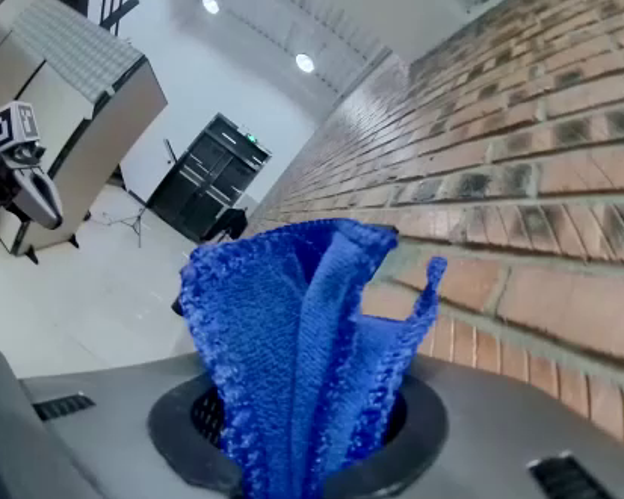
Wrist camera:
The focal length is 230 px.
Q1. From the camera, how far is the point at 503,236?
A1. 191mm

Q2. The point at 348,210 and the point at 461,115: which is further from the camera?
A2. the point at 348,210

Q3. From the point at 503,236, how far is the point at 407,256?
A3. 124mm

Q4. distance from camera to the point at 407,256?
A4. 293mm

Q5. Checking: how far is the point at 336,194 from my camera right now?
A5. 636mm

